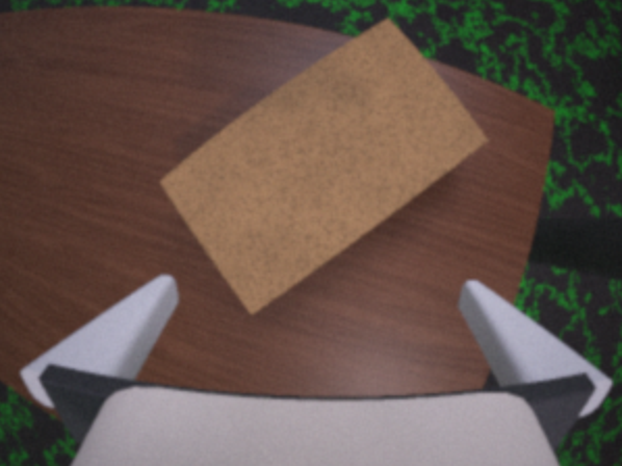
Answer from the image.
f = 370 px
1. Is the gripper currently to the right of the point at x=211, y=298, so that it must move left? Yes or no?
Yes
2. The gripper should point straight at the box at x=321, y=163. How far must it move in each in-plane direction?
0.2 cm right, then 0.1 cm up
3. left or right for the point at x=383, y=252
Right
4. need to line the fingers up with the point at x=464, y=275, which way, left or right?
Right
5. How far forward along the tool axis does the box at x=321, y=163 sit relative to the gripper's fingertips?
18.2 cm
